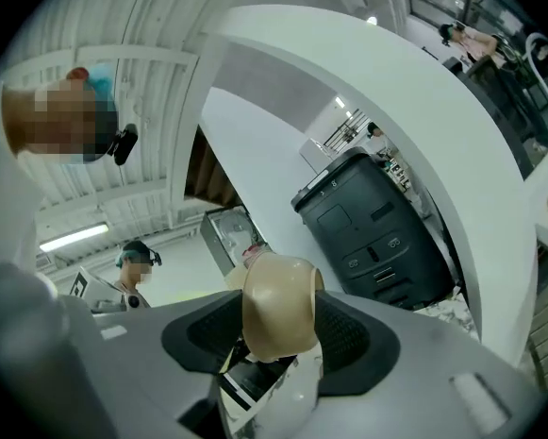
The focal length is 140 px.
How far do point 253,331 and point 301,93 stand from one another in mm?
5385

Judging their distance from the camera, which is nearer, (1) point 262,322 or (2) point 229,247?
(1) point 262,322

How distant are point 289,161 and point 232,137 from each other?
69.0 cm

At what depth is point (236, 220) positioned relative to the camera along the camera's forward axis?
1.831 m

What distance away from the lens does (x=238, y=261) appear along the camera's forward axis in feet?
5.051

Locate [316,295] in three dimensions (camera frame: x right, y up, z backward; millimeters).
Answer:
(28, -52, -87)

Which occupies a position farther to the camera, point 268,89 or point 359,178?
point 268,89

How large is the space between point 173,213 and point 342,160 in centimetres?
277.3

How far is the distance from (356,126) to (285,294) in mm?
6095

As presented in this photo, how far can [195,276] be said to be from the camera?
9.351 ft

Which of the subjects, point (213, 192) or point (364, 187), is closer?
point (364, 187)

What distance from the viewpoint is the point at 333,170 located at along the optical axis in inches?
23.95

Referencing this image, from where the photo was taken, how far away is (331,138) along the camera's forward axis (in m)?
4.712

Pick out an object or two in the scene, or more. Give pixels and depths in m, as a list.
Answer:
- bowl (280, 305): 0.090 m

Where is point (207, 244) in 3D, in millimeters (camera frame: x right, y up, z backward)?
(-955, -346, -1920)

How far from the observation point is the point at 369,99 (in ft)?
0.755

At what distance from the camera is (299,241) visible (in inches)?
39.12

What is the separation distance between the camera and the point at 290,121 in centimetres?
434.0
